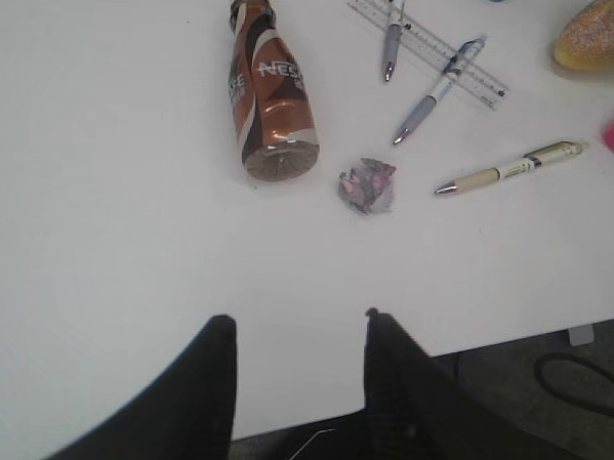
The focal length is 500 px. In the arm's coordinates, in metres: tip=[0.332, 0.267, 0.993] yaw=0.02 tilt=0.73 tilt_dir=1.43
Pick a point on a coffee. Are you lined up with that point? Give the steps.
Coffee: pixel (272, 96)
Going straight down, the gripper lands at: (248, 383)
Offset right in the picture ≈ 0.006 m
Offset up in the picture ≈ 0.187 m
Picture right, in the arm's axes = (cos(yaw), sin(yaw)) = (cos(0.02), sin(0.02)) = (1.000, 0.020)
Picture up, in the arm's axes = (-sin(yaw), cos(yaw)) = (-0.020, 1.000)
Move = offset right × picture right + offset up × picture up = 0.006 × (1.000, 0.020) + 0.187 × (-0.020, 1.000) = (0.002, 0.187) m
Goal = tip + move = (0.332, 0.267) + (0.002, 0.187) = (0.334, 0.454) m
Distance to move = √(0.002² + 0.187²) = 0.187 m
Lined up (within 0.02 m)? 0.187 ≥ 0.02, so no
